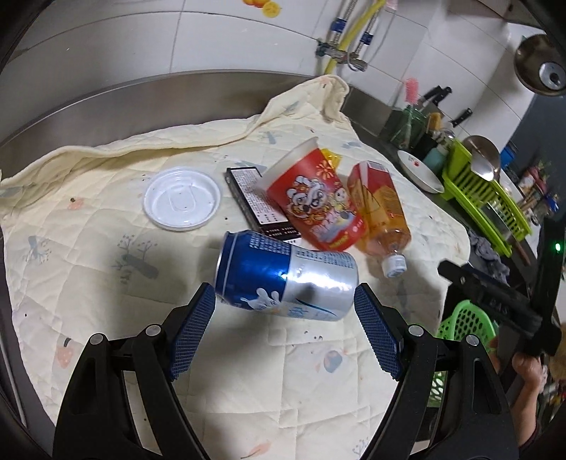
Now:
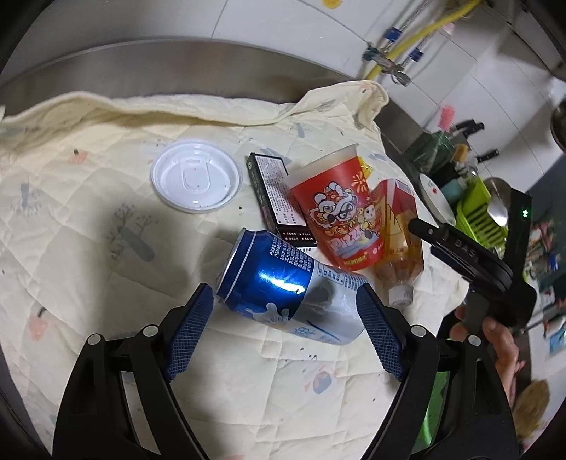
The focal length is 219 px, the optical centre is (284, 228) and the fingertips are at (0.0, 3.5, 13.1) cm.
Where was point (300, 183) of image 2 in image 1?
[272, 183]
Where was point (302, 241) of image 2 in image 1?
[286, 235]
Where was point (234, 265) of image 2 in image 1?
[223, 263]
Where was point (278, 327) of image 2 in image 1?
[274, 312]
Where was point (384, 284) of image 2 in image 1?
[377, 259]
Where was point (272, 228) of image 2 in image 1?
[257, 229]
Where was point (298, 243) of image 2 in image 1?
[282, 237]
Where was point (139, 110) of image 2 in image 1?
[121, 152]
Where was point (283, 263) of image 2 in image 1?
[263, 252]
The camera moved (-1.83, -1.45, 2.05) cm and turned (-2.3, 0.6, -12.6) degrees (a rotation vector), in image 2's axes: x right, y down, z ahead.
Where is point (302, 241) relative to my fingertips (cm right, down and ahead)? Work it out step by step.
Same point in image 1: (286, 235)
Lens distortion: small
Without the rotation = (286, 235) rotated by (2.3, -0.6, 12.6) degrees = (283, 226)
Shift in x = 283 - 302 = -19 px
Pixels from centre = 283 - 284 = -1 px
Depth = (focal length · move right - pixels from centre · move ahead) / shift = (219 · (-1.83) - (-1) · 2.05) / (-19) = (-400.77 - (-2.05)) / (-19) = -398.72 / (-19) = 21.0 cm
Right of the camera = (x - centre x) · depth / focal length = (302 - 284) · 21.0 / 219 = 1.7 cm
Down from the camera = (y - centre y) · depth / focal length = (241 - 228) · 21.0 / 219 = 1.2 cm
Offset = (right, down, depth) - fingertips = (1.7, 1.2, 21.0) - (0.0, 3.5, 13.1) = (1.7, -2.3, 7.9) cm
Between the fingers? no
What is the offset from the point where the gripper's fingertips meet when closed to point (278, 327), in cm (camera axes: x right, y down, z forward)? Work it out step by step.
Same point in image 1: (274, 312)
Lens distortion: too large to triangulate
Depth ≈ 14.1 cm
Right of the camera ≈ -0.4 cm
Down from the camera ≈ 6.8 cm
Offset = (right, down, depth) - fingertips = (-0.4, 6.8, 14.1) - (0.0, 3.5, 13.1) = (-0.4, 3.3, 1.0) cm
Between the fingers? no
